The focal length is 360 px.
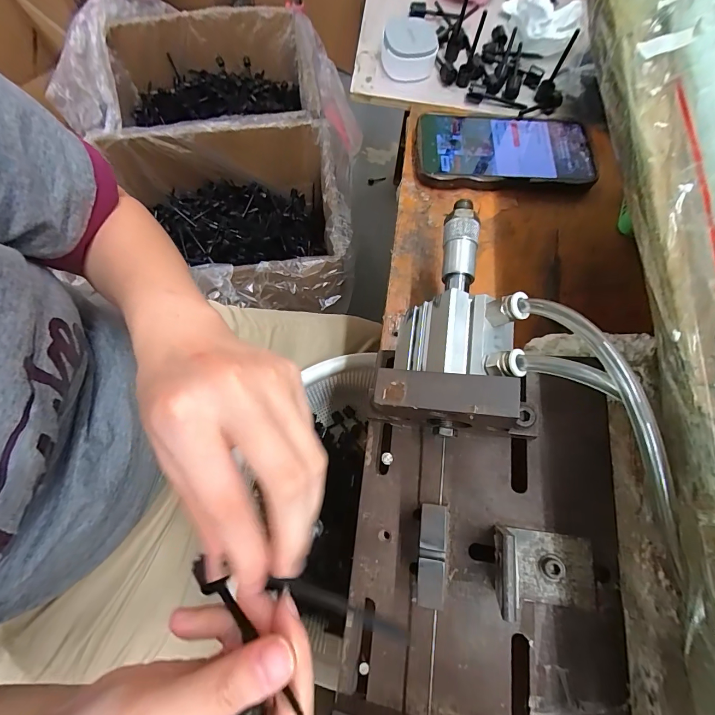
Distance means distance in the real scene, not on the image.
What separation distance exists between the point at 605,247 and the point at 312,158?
24.03 inches

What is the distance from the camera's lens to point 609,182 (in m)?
0.340

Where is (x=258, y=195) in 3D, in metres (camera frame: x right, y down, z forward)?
(-0.217, -0.354, 0.795)

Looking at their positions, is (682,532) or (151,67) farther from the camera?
(151,67)

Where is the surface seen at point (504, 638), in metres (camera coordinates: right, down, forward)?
(0.080, 0.153, 0.199)

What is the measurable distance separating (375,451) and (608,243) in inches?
11.13

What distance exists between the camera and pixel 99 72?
0.663 m

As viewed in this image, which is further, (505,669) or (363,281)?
(363,281)

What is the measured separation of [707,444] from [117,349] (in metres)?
0.398

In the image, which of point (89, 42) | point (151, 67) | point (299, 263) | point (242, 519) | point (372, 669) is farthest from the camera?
point (151, 67)

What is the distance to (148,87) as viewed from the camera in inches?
35.42

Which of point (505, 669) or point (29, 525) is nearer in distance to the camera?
point (505, 669)

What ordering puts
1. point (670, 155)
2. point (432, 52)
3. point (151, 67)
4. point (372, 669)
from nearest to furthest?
point (670, 155) → point (372, 669) → point (432, 52) → point (151, 67)

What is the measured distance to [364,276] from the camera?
101.7cm

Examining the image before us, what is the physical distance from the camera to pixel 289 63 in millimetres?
853

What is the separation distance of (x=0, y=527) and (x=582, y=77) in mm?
574

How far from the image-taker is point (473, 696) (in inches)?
7.63

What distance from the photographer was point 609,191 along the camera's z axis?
339 millimetres

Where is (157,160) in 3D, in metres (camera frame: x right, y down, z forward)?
(-0.393, -0.388, 0.717)

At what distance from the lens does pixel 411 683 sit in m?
0.204

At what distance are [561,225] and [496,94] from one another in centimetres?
16.0

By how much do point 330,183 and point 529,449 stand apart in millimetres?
585

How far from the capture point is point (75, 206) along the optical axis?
231 millimetres
